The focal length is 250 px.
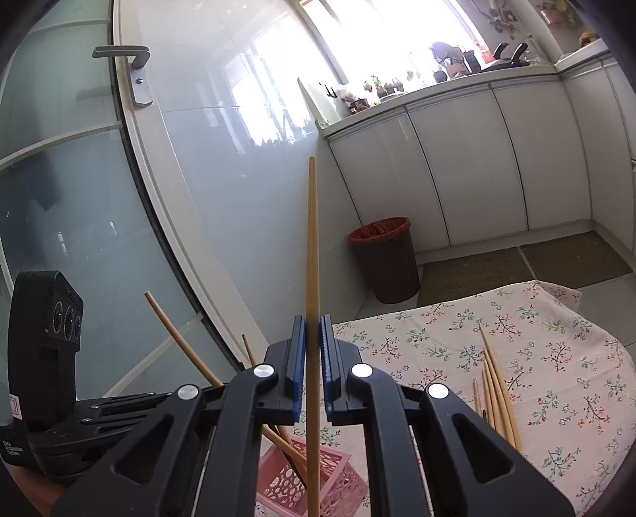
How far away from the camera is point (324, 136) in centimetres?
103.5

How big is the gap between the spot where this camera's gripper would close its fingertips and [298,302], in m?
0.615

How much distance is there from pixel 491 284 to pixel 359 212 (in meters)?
0.693

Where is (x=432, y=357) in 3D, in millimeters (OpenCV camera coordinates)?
(181, 142, 322)

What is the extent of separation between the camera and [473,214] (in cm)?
88.6

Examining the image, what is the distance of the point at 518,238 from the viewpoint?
819 millimetres

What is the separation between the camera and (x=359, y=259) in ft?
3.202

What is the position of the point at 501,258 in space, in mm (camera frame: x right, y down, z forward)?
(824, -25, 840)

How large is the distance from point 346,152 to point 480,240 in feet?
2.435

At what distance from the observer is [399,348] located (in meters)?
0.377

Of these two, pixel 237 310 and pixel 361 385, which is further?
pixel 237 310

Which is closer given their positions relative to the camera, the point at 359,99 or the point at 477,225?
the point at 477,225

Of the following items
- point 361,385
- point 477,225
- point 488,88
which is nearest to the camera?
point 361,385

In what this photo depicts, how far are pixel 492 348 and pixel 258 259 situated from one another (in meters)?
0.563

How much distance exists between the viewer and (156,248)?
33.0 centimetres

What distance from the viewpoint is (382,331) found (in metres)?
0.432

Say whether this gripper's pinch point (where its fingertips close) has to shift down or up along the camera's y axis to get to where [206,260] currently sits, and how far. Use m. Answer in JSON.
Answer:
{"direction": "up", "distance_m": 0.043}

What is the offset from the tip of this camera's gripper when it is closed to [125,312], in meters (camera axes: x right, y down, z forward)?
(-0.268, 0.032, 0.140)

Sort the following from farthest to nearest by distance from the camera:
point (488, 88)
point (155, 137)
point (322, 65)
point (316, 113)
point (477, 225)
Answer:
point (322, 65) > point (316, 113) > point (477, 225) > point (488, 88) > point (155, 137)

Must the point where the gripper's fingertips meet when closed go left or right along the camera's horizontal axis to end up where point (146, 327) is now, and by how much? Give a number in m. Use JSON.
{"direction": "left", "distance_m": 0.248}

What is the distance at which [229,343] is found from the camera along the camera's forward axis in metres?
0.391

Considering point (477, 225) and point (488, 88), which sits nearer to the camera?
point (488, 88)

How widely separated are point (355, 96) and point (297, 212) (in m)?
1.144

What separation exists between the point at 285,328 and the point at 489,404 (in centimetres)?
55.8

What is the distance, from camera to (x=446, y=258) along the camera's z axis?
41.25 inches

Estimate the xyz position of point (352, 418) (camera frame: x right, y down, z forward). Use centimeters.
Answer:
(1.2, 4.7, 6.3)

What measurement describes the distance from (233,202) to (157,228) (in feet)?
0.939
